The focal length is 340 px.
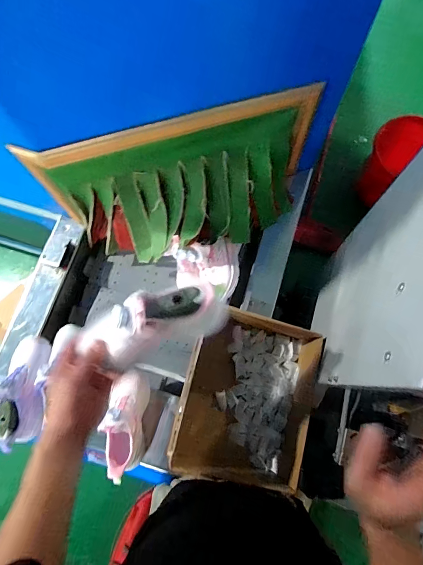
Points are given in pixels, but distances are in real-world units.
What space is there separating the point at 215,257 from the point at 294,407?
0.384 metres

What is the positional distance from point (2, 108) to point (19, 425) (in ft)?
4.848

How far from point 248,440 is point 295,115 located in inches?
27.10

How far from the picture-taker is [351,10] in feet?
1.949

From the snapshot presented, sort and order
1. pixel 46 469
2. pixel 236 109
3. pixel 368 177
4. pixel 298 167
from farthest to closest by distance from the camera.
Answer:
pixel 368 177, pixel 298 167, pixel 236 109, pixel 46 469

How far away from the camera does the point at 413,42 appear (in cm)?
176.8

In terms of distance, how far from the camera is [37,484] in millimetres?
414

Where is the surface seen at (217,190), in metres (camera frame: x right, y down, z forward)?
(0.015, -0.203, 0.767)

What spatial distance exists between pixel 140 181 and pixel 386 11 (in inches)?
76.06

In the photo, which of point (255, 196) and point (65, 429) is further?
point (255, 196)

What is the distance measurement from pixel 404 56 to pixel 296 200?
154.3 cm

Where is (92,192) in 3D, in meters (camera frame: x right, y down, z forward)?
(-0.258, -0.194, 0.761)

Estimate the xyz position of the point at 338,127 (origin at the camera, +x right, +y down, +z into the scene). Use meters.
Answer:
(0.687, -0.832, 1.846)

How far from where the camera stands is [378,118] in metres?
1.943

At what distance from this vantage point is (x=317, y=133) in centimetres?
78.2

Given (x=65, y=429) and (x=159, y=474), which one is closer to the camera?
(x=65, y=429)

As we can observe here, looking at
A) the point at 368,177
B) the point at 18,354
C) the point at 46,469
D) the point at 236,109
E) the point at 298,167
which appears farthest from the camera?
the point at 368,177

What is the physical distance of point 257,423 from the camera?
28.53 inches

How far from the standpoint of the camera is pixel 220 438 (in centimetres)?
72.1

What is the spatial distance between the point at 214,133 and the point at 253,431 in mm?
636

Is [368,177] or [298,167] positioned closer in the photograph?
[298,167]

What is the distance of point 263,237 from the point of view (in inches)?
33.96

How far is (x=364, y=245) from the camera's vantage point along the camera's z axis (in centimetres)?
63.0
